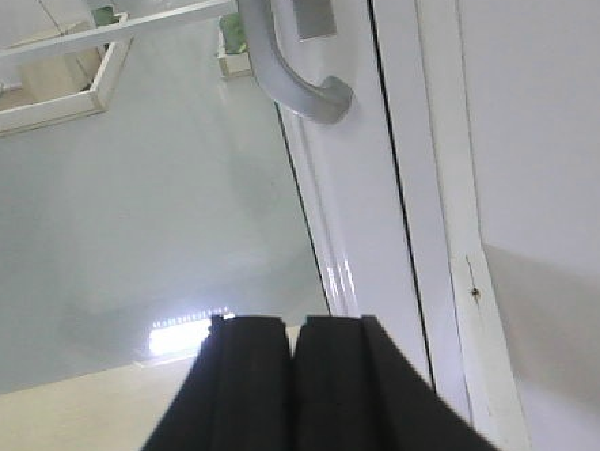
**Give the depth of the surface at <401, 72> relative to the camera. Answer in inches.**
20.4 in, roughly.

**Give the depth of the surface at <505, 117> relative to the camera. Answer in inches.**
21.5 in, roughly.

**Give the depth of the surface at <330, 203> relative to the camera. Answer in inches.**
22.4 in, roughly.

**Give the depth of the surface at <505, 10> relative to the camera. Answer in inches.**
19.5 in, roughly.

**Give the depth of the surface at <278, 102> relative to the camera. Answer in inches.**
18.0 in, roughly.

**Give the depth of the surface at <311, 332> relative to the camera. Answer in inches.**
4.2 in, roughly.

